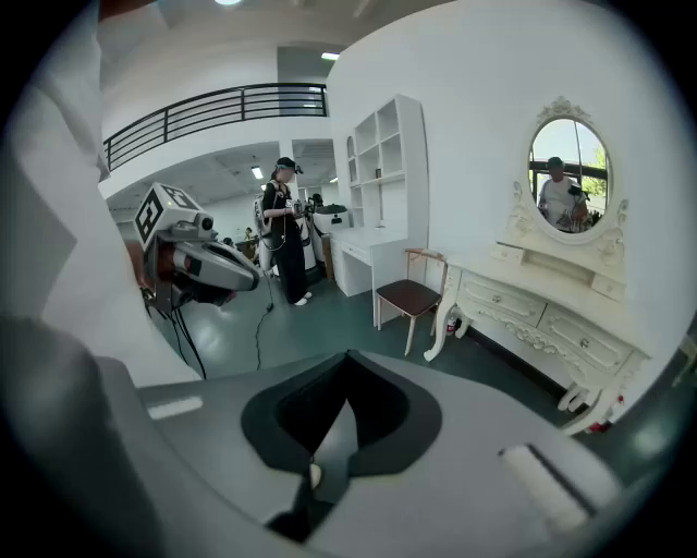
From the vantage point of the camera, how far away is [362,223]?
2.080 meters

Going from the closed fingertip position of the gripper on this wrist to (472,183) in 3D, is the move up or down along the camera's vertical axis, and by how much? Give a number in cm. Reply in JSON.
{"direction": "up", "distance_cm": 68.7}

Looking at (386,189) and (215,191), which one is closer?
(386,189)

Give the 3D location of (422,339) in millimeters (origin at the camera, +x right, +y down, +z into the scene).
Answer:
(616, 537, 1273)

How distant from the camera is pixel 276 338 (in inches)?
57.79

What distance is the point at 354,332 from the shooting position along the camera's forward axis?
1.451m

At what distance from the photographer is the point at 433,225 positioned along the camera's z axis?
1.308 m

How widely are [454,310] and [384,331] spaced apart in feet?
2.052

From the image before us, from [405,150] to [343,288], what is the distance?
1.594 meters

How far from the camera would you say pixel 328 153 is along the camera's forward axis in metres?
3.548

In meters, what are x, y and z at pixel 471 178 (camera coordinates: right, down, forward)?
(0.840, -0.672, 0.882)

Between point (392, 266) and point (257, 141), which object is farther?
point (257, 141)

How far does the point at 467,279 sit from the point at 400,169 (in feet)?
4.078

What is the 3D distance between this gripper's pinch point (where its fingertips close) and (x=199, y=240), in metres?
0.228

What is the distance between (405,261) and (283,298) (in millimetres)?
1650

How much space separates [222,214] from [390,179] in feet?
14.831

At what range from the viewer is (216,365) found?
1.148m

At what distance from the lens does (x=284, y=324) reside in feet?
5.432

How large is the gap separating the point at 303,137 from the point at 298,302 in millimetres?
2935

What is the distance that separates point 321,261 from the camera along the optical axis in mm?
2538

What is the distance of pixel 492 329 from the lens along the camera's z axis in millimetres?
1013

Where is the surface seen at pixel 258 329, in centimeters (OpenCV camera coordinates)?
(-96.8, 57.8, 159.2)

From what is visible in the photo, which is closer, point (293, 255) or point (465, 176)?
point (465, 176)

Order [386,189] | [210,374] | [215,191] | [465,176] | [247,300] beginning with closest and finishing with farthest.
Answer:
1. [465,176]
2. [210,374]
3. [386,189]
4. [247,300]
5. [215,191]

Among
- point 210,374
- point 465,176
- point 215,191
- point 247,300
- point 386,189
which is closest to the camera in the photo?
point 465,176

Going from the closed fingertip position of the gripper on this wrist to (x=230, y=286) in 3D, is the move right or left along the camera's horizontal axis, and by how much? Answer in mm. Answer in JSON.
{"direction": "left", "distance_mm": 125}

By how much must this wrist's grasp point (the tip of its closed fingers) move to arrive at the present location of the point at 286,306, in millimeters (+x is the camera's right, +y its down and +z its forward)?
(-763, 332, 1851)
